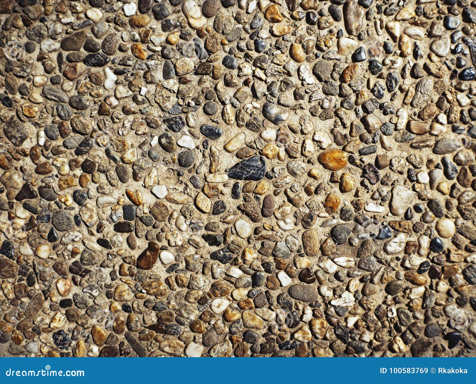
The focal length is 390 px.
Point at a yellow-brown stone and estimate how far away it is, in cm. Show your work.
Location: (333, 159)
Edge pixels: (317, 159), (346, 159)
Span in the image = 346 - 317 = 29 px
Real span ~ 1.6 cm
Distance = focal length * real span / span in the image = 390 * 1.6 / 29 = 21.5 cm
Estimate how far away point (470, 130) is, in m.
0.212
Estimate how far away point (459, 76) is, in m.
0.212
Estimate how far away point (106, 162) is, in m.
0.220
